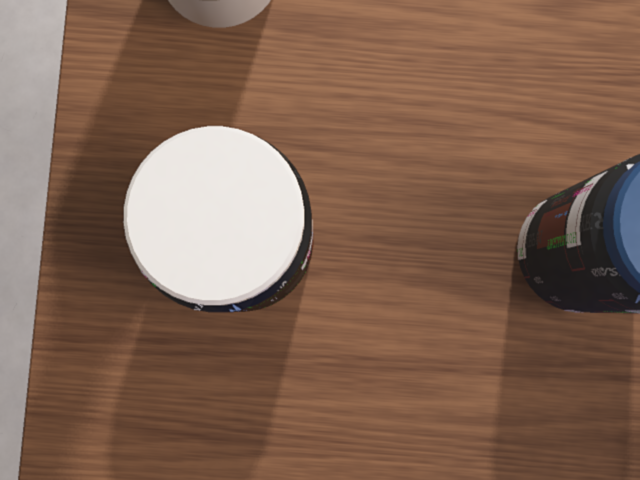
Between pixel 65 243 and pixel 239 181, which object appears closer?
pixel 239 181

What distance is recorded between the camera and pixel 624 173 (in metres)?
0.317

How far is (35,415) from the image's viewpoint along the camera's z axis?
0.438 m

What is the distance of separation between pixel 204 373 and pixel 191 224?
0.150 metres

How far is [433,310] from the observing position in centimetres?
44.4

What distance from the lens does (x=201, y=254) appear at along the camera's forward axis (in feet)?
1.041

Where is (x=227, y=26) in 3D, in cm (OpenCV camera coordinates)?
(-5.8, -13.3, 45.9)

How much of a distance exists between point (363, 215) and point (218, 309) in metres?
0.144

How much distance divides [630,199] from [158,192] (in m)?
0.199

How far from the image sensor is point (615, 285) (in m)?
0.320

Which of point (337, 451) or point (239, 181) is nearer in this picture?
point (239, 181)

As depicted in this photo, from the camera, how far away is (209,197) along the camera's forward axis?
320 millimetres

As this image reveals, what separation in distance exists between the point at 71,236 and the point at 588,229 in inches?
11.65

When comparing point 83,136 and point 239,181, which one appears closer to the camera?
point 239,181

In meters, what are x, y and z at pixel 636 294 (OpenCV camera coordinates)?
(0.136, 0.023, 0.317)

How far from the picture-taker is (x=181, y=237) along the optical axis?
318 millimetres

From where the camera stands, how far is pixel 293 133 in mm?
454

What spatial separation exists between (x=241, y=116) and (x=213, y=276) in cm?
16.6

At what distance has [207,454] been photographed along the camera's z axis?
0.436 meters

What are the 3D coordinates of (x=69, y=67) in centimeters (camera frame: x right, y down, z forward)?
(-15.6, -10.7, 45.7)

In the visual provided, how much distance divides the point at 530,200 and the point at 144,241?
0.803 feet
